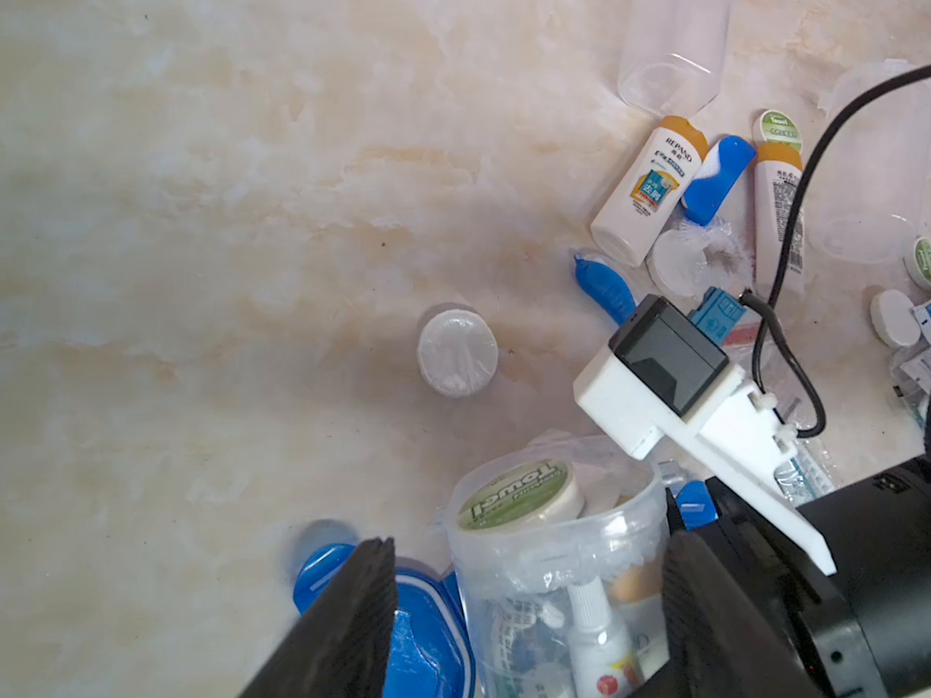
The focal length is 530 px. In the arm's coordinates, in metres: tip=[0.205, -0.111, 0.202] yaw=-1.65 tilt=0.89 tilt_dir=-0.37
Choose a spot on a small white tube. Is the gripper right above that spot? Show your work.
Small white tube: at (596, 645)
Going straight down, the gripper lands at: (392, 520)
Error right in the picture ≈ 0.046 m
Error up in the picture ≈ -0.027 m
Picture right, in the arm's axes = (cos(yaw), sin(yaw)) = (cos(-1.65), sin(-1.65)) = (-0.079, -0.997)
Picture up, in the arm's axes = (-sin(yaw), cos(yaw)) = (0.997, -0.079)
Move = error right * picture right + error up * picture up = 0.046 * (-0.079, -0.997) + (-0.027) * (0.997, -0.079) = (-0.031, -0.044) m
New position = tip + move = (0.205, -0.111) + (-0.031, -0.044) = (0.174, -0.155) m
Length of the move = sqrt((-0.031)^2 + (-0.044)^2) = 0.054 m
Lined up (within 0.02 m)? 0.054 >= 0.02, so no
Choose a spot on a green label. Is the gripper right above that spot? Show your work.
Green label: at (517, 493)
Going straight down, the gripper lands at: (392, 520)
Error right in the picture ≈ 0.026 m
Error up in the picture ≈ 0.011 m
Picture right, in the arm's axes = (cos(yaw), sin(yaw)) = (cos(-1.65), sin(-1.65)) = (-0.079, -0.997)
Picture up, in the arm's axes = (-sin(yaw), cos(yaw)) = (0.997, -0.079)
Move = error right * picture right + error up * picture up = 0.026 * (-0.079, -0.997) + 0.011 * (0.997, -0.079) = (0.009, -0.027) m
New position = tip + move = (0.205, -0.111) + (0.009, -0.027) = (0.214, -0.138) m
Length of the move = sqrt(0.009^2 + (-0.027)^2) = 0.028 m
Lined up (within 0.02 m)? 0.028 >= 0.02, so no
